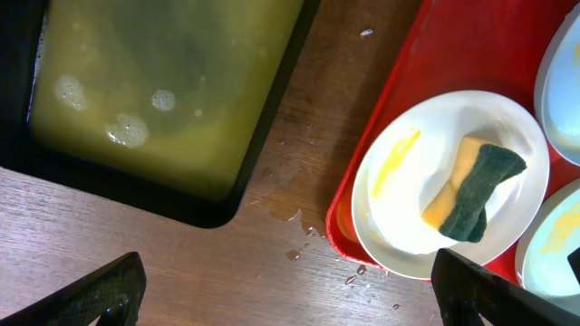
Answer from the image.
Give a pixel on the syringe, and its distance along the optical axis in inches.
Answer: I'd need a view that shows the syringe, and this one doesn't.
